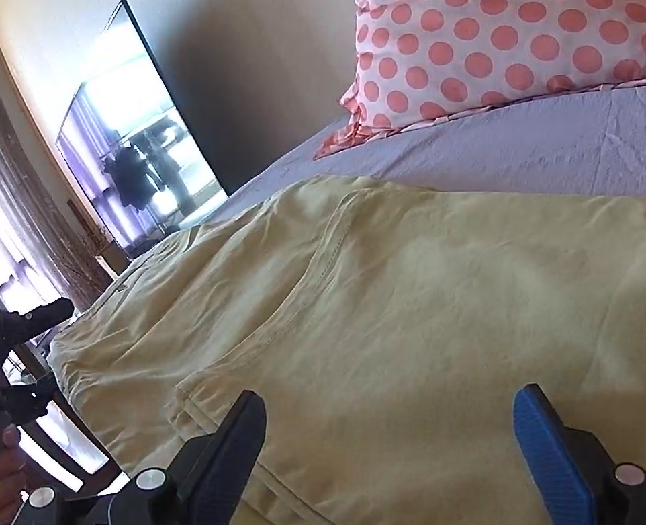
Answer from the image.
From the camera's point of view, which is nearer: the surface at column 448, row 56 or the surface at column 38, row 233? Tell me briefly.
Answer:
The surface at column 448, row 56 is closer to the camera.
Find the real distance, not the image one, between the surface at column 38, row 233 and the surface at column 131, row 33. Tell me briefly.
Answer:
It comes to 2.756m.
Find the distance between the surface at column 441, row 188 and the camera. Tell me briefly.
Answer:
Depth: 0.281m.
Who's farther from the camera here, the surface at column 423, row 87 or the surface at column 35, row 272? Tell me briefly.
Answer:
Looks like the surface at column 35, row 272.
